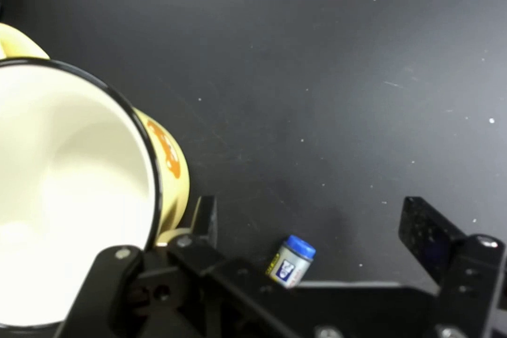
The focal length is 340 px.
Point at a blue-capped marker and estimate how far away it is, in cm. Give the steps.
Location: (294, 257)
Endpoints: (277, 253), (305, 270)
Size in the image = sqrt((305 - 277)^2 + (270 - 253)^2) = 33 px
Real size ≈ 1.8 cm
Distance from the camera = focal length * real size / size in the image = 340 * 1.8 / 33 = 18.5 cm
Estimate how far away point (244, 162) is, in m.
0.206
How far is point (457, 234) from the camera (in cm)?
12.6
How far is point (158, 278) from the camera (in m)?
0.110
